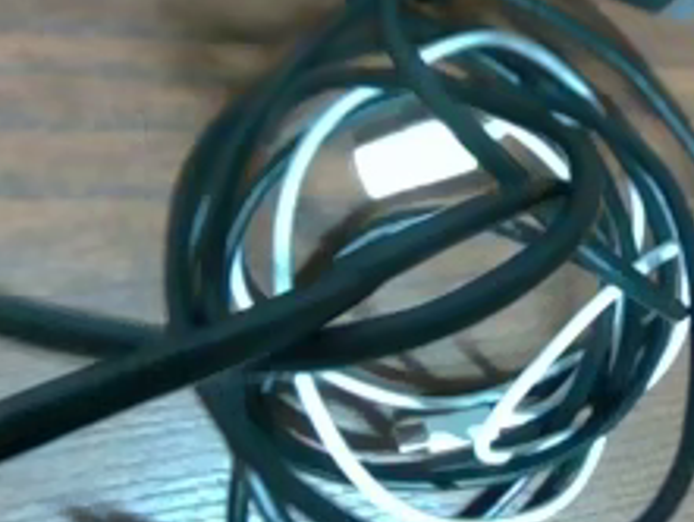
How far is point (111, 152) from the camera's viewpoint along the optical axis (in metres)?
0.243

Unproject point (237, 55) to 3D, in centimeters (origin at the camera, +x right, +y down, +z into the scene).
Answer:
(-2.3, -4.6, 24.3)

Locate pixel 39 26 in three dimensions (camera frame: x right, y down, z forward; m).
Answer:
(-0.063, -0.050, 0.239)

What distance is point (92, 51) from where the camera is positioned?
241 mm

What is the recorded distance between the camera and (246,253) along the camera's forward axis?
0.807 feet

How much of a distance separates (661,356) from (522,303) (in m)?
0.038

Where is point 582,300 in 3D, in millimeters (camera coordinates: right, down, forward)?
(60, 10, 255)

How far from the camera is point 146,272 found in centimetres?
24.5

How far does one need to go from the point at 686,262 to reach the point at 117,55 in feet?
0.462

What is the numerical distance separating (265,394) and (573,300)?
78 mm

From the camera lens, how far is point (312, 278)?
0.246 m

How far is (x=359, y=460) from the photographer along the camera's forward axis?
24.7cm

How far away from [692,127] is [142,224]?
5.33 inches

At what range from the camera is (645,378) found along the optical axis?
24.9 cm

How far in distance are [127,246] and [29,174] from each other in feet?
0.081

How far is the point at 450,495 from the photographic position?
25.4 centimetres

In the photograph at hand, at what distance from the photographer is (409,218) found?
0.249 metres

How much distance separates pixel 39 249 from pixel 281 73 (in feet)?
0.211
